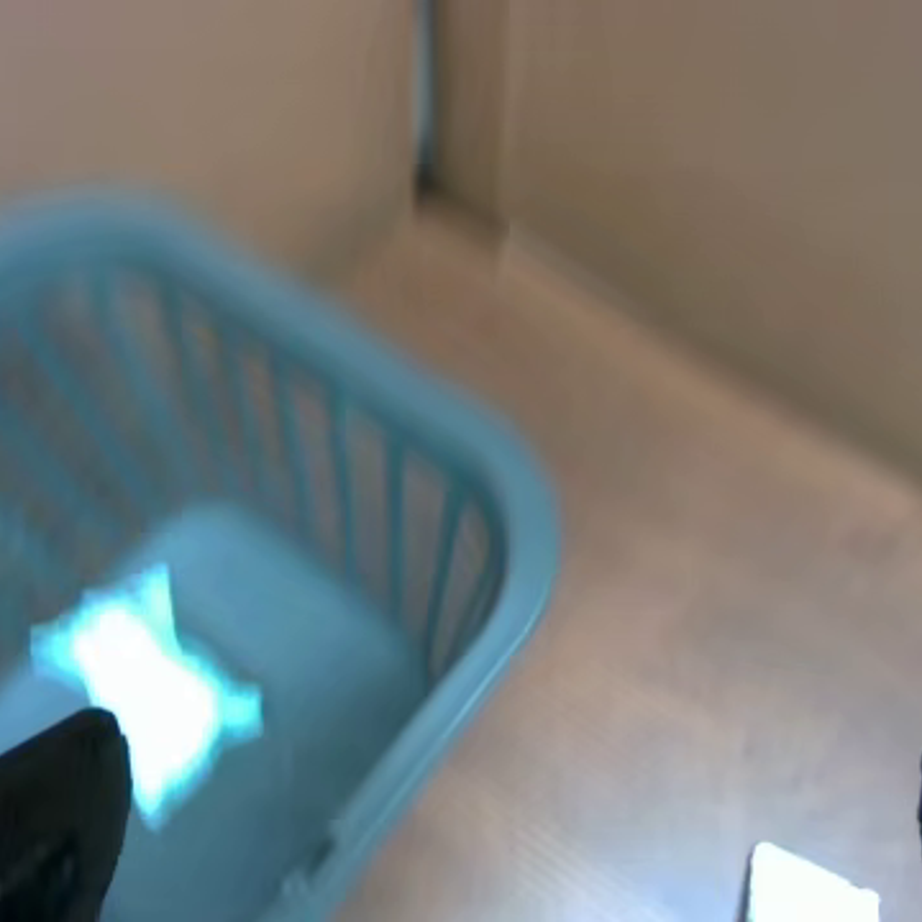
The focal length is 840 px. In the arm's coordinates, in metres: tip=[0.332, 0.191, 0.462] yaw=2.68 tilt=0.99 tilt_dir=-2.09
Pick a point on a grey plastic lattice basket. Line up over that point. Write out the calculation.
Grey plastic lattice basket: pixel (96, 408)
Spot straight below the gripper: (437, 914)
Error right in the image ≈ -0.199 m
Error up in the image ≈ 0.234 m
Image right, in the arm's axes = (cos(yaw), sin(yaw)) = (cos(2.68), sin(2.68)) = (-0.895, 0.445)
Image up, in the arm's axes = (-sin(yaw), cos(yaw)) = (-0.445, -0.895)
Move = error right * image right + error up * image up = -0.199 * (-0.895, 0.445) + 0.234 * (-0.445, -0.895) = (0.074, -0.298) m
New position = tip + move = (0.332, 0.191) + (0.074, -0.298) = (0.406, -0.107) m
Distance to move = sqrt(0.074^2 + (-0.298)^2) = 0.307 m
Lined up before the move (within 0.02 m)? 0.307 >= 0.02, so no
